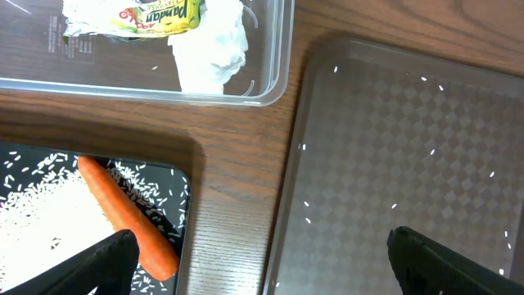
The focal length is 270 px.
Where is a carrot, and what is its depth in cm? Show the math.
Position in the image: (157, 259)
Edge pixels: (82, 156), (171, 276)
Apparent size = √((171 - 82)² + (276 - 156)²) = 149 px
True size ≈ 14.0 cm
Depth = focal length · true size / apparent size = 270 · 14.0 / 149 = 25.4 cm
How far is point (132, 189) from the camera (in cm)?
26.4
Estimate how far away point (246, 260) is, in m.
0.281
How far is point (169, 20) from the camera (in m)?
0.231
